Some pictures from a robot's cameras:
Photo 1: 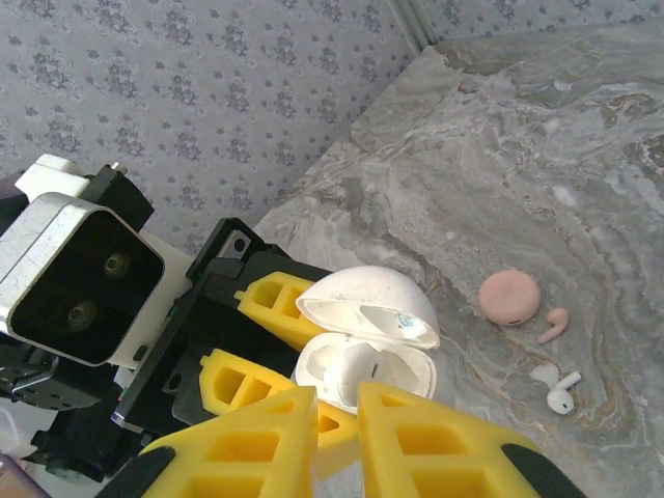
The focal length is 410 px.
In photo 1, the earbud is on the right.
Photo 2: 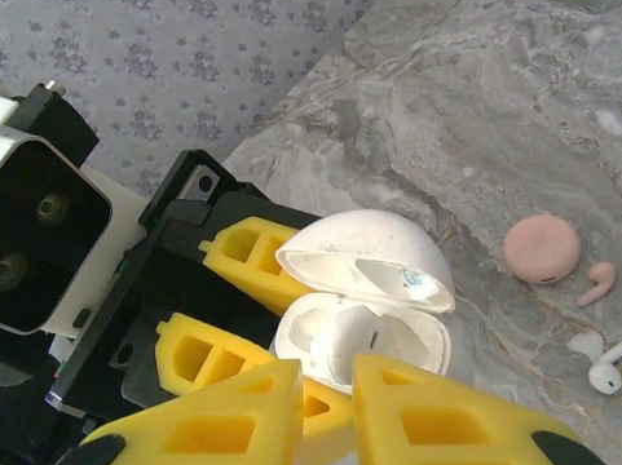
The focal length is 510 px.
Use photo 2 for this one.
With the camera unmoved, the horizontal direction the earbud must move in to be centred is left.
